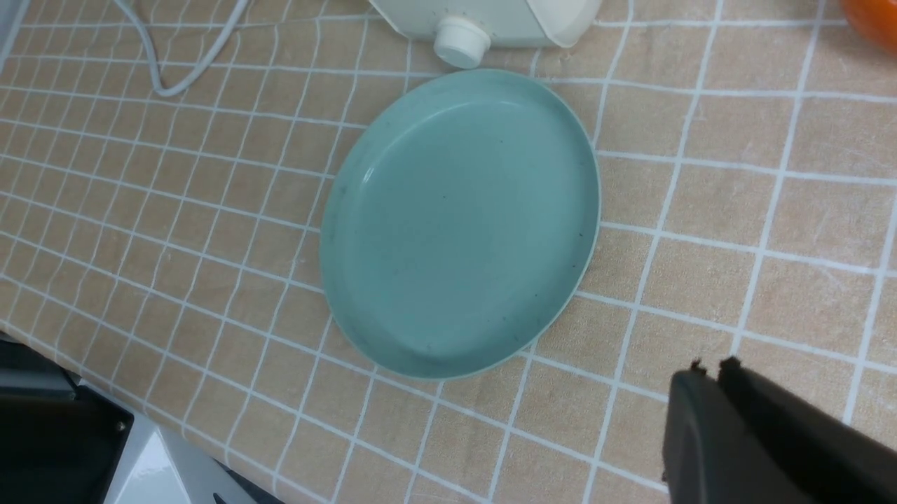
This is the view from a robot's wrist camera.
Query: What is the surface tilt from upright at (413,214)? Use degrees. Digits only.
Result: 89
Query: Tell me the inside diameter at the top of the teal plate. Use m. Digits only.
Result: 0.18
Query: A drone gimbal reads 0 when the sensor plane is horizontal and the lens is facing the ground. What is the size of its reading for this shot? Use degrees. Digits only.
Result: 34
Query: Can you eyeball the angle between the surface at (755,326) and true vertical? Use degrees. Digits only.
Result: 90
